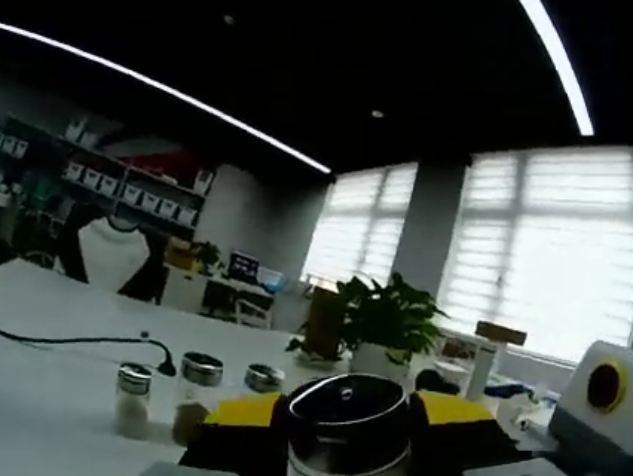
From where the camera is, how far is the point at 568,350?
1.512 m

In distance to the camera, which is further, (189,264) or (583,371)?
(189,264)

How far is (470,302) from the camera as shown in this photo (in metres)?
2.300

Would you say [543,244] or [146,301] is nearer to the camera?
[146,301]

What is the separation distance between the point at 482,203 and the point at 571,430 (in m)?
2.797

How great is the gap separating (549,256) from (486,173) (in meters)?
1.029

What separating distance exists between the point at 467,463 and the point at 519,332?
69.89 inches

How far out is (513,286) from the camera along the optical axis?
203.9 centimetres

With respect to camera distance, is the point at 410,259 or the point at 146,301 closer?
the point at 146,301

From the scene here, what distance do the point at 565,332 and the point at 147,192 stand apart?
5358 mm

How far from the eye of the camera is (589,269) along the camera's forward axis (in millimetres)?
1565

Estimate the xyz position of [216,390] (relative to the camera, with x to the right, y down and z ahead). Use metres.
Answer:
(-0.128, 0.184, 0.339)

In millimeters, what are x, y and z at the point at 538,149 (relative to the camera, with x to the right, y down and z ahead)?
(1922, -824, 2167)

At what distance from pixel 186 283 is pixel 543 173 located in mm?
3253

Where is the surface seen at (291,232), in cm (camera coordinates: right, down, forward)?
(-39.7, -8.6, 504.9)

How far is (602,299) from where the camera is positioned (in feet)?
4.642

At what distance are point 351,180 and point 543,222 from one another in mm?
2711

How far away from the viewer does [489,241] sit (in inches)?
92.19

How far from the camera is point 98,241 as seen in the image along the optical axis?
0.979 metres

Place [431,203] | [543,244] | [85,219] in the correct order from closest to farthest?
[85,219] → [543,244] → [431,203]

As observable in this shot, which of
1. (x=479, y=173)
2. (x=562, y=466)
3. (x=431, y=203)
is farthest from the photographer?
(x=431, y=203)

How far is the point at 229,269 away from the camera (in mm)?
3263

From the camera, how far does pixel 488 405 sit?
2.707ft
